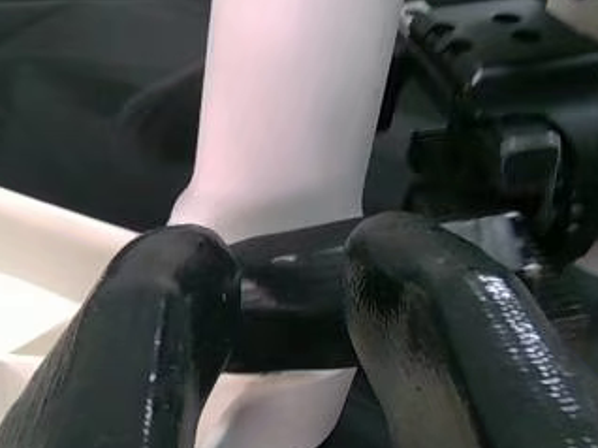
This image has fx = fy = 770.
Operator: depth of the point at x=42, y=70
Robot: about 32 cm
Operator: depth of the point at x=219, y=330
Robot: about 9 cm
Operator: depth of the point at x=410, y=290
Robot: about 8 cm
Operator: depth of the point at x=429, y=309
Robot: about 7 cm
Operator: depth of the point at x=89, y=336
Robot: about 7 cm
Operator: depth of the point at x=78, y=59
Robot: about 33 cm
